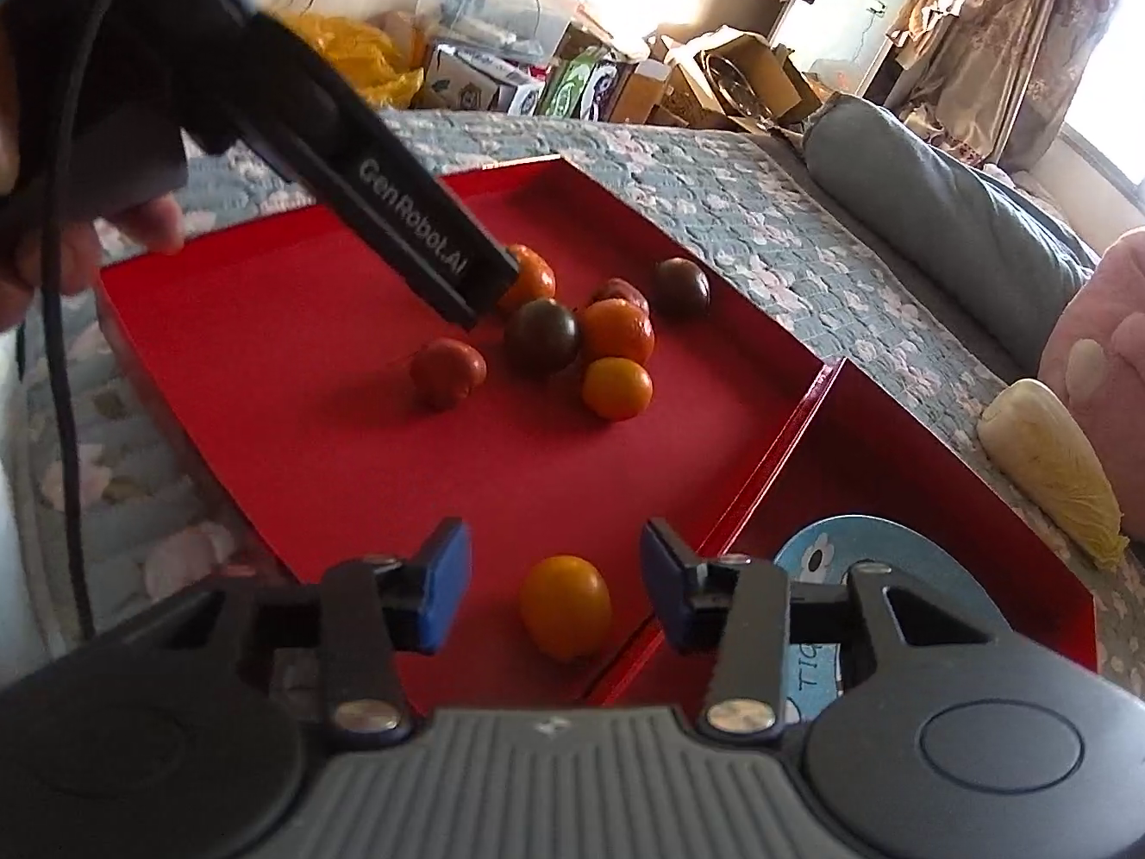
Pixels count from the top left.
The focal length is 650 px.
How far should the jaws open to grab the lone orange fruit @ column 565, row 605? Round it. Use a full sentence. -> The breadth of the lone orange fruit @ column 565, row 605 is about 3 cm.
